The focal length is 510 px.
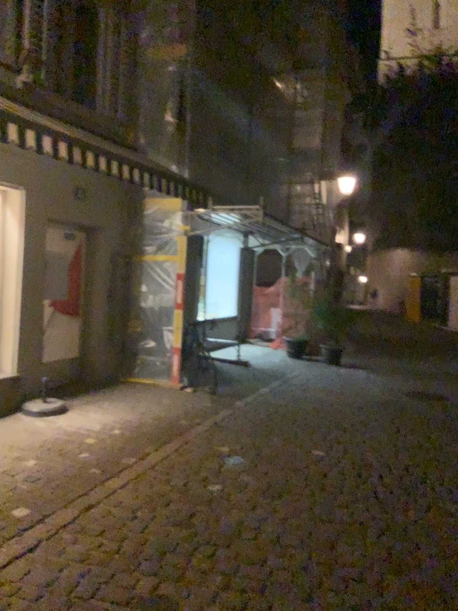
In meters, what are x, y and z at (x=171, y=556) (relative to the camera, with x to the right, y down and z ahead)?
(-0.32, 1.47, 2.94)

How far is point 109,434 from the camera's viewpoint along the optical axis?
16.3ft

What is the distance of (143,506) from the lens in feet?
11.6

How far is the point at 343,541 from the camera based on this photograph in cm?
315

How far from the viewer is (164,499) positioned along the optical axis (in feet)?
12.0

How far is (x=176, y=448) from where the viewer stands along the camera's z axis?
4.70 m

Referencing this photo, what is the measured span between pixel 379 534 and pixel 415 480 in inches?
40.8

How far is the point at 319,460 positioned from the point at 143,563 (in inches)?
83.5

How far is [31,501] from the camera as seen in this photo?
11.5 ft

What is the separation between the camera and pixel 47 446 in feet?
14.9

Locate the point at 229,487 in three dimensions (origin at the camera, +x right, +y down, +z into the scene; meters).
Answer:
(0.01, 1.43, 3.92)

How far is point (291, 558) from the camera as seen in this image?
2934mm

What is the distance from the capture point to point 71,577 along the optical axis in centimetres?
272

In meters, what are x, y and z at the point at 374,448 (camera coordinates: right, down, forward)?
(1.38, 1.41, 4.82)
